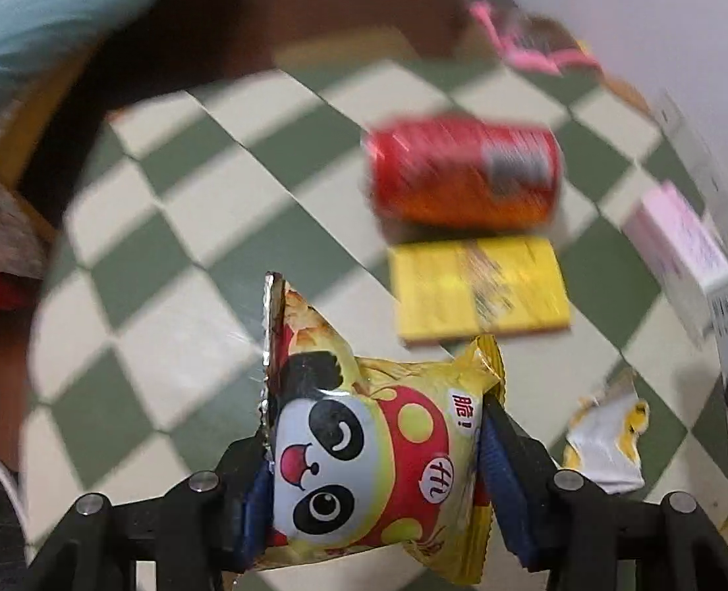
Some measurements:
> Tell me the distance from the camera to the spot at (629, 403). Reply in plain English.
Roughly 0.203 metres.
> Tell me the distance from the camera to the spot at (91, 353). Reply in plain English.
Roughly 0.247 metres.
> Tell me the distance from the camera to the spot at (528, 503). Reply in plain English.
Roughly 0.067 metres.
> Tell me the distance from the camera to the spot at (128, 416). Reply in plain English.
Roughly 0.228 metres.
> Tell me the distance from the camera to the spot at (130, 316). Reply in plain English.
Roughly 0.257 metres.
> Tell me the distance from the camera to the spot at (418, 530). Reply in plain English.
Roughly 0.084 metres.
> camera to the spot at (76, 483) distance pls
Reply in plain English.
I'd estimate 0.208 metres.
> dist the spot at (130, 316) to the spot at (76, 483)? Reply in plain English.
Somewhere around 0.131 metres.
